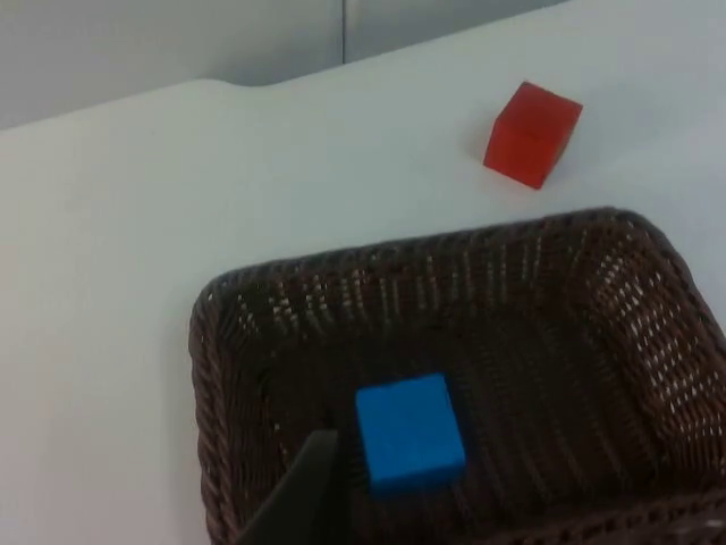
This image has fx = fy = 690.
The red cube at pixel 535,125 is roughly 2.1 inches across.
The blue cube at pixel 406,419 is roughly 1.9 inches across.
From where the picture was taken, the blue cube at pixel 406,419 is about 14.3 inches away.
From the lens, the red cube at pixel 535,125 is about 19.7 inches away.
